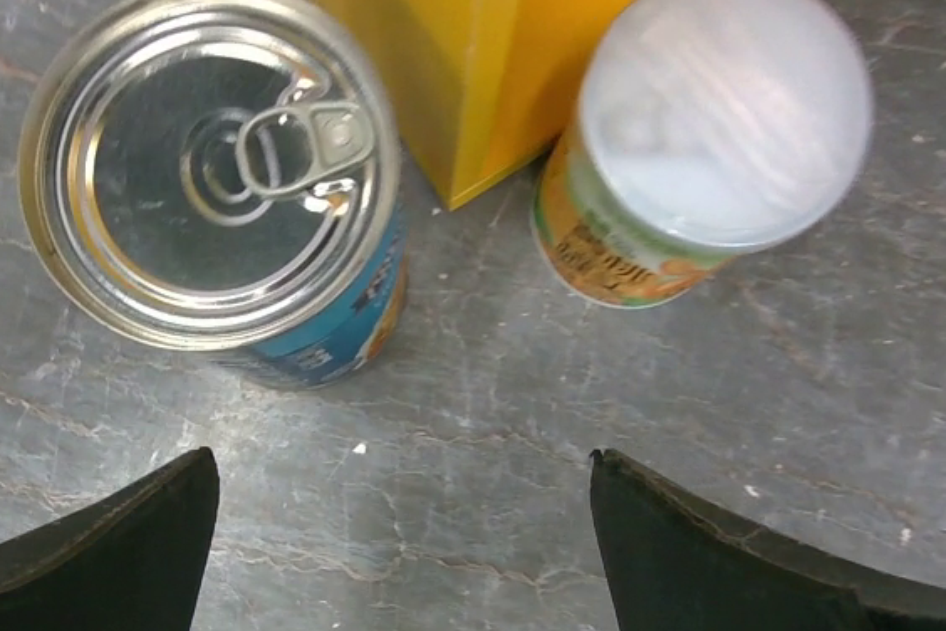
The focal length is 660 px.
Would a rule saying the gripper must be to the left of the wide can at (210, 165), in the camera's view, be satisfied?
no
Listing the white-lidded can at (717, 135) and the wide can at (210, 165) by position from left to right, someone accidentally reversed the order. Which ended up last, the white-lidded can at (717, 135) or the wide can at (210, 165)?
the wide can
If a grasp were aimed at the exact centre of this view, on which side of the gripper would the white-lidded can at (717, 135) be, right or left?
right
